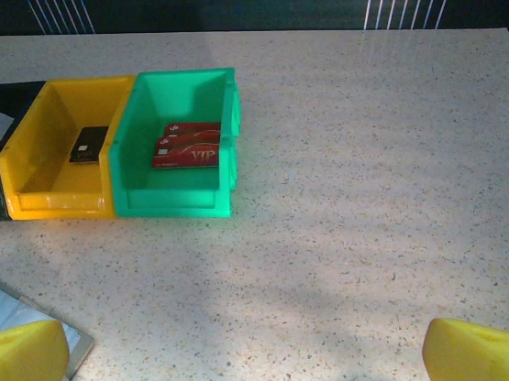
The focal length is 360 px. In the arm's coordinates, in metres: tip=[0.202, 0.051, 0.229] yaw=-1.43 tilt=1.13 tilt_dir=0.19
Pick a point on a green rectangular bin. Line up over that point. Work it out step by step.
Green rectangular bin: at (165, 98)
Where the gripper would land: below the image
Gap right in the image: about -0.113 m
Gap up in the image: about 0.353 m
Image right, in the arm's axes = (cos(yaw), sin(yaw)) = (cos(-1.43), sin(-1.43)) = (0.140, -0.990)
Image up, in the arm's axes = (-sin(yaw), cos(yaw)) = (0.990, 0.140)
Move = gap right * image right + gap up * image up = -0.113 * (0.140, -0.990) + 0.353 * (0.990, 0.140) = (0.334, 0.161) m
Target = tip + move = (0.202, 0.051) + (0.334, 0.161) = (0.536, 0.212) m
Length of the move = sqrt(0.334^2 + 0.161^2) = 0.371 m
Lined up before the move (within 0.02 m)? 0.371 >= 0.02, so no
